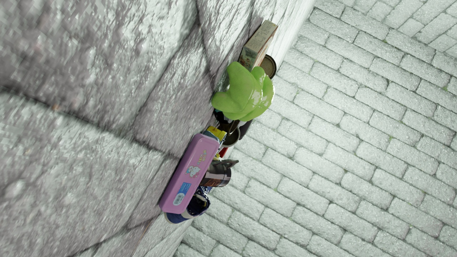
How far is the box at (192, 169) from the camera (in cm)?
82.7
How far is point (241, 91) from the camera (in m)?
0.734
